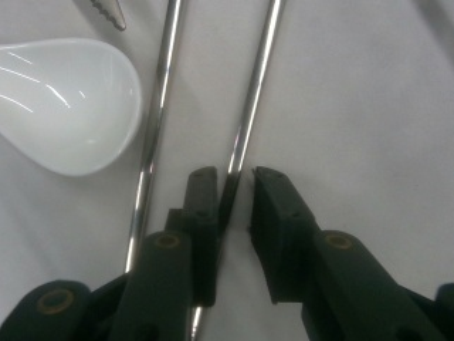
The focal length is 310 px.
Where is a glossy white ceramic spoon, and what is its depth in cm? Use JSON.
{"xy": [53, 90], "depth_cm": 9.8}
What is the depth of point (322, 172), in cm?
10.9
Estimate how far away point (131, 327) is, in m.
0.047
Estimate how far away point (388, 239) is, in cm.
10.9
